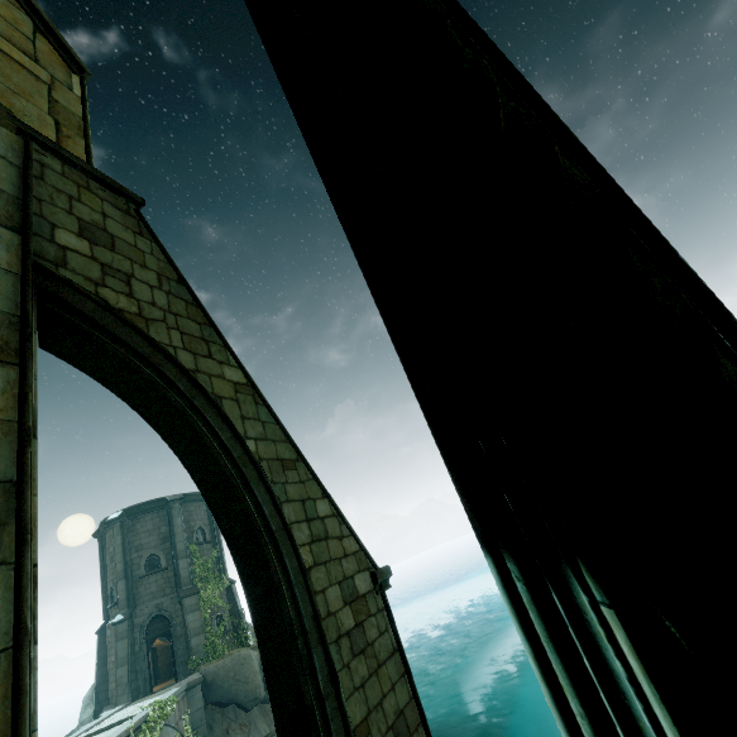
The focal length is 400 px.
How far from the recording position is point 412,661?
57536 mm

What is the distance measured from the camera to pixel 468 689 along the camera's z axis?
3588cm

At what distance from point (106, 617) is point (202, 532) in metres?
6.56

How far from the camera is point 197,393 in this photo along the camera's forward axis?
527 centimetres

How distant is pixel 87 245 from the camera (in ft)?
15.8

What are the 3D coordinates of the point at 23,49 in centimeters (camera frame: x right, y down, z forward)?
(-464, -430, 548)

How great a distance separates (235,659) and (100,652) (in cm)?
891

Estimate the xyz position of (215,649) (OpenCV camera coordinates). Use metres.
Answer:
(-8.36, 15.30, 22.58)

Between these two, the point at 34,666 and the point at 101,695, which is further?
the point at 101,695

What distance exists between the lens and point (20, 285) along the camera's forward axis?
12.5 ft

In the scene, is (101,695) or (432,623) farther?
(432,623)

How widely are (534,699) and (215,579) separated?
25.9 metres

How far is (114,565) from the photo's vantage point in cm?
2474

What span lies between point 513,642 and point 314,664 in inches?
1721

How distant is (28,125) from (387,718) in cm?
851

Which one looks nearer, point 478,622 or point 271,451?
point 271,451

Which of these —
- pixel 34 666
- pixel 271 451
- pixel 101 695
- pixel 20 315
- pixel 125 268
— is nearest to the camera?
pixel 34 666

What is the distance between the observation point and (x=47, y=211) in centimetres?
454

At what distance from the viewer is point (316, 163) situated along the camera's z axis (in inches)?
85.9

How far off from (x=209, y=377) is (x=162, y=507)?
2458 centimetres

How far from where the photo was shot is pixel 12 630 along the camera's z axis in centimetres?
265

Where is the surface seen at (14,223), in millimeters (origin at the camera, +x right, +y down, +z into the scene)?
(-3496, -1444, 4057)

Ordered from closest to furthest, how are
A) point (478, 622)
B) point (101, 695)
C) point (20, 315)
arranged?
point (20, 315) < point (101, 695) < point (478, 622)
